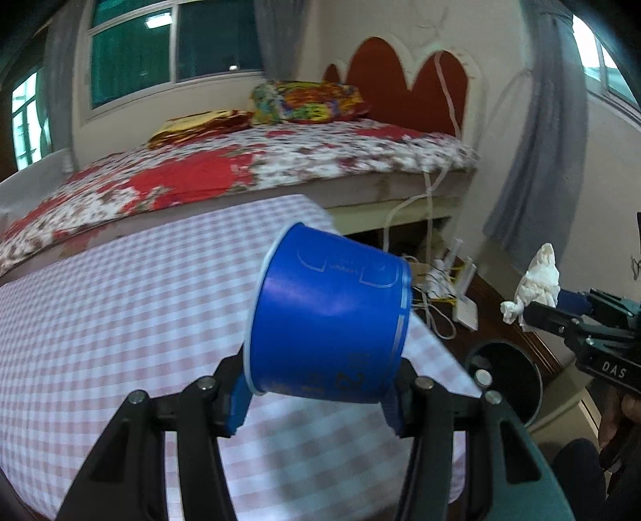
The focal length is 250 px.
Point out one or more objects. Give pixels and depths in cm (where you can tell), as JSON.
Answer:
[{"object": "crumpled white paper towel", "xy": [537, 285]}, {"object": "dark round bin", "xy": [507, 381], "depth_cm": 44.7}, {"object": "blue paper cup", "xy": [329, 321], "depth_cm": 8.0}, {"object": "pink-checked counter", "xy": [120, 301], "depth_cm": 27.4}]

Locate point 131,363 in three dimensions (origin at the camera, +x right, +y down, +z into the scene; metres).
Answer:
(-0.202, 0.100, 0.203)

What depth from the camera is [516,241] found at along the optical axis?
53.4 centimetres

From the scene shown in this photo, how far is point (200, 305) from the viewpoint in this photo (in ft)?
0.898

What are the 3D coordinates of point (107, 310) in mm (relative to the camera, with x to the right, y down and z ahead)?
(-298, 53, 259)

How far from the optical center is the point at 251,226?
16.27 inches

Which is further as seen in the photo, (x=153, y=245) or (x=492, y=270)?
(x=492, y=270)

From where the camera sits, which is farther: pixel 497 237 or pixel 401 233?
pixel 401 233

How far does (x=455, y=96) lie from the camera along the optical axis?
0.643 m

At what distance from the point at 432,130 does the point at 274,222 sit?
87.7 cm

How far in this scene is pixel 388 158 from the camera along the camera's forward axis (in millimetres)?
595

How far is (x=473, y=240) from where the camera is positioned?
86.7 cm

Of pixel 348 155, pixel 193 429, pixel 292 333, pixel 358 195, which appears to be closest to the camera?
pixel 193 429

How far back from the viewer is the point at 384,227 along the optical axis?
751 millimetres

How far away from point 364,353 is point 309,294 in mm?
28

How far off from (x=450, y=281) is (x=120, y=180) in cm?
120.1

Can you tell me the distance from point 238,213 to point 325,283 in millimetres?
417

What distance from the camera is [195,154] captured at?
0.592 meters
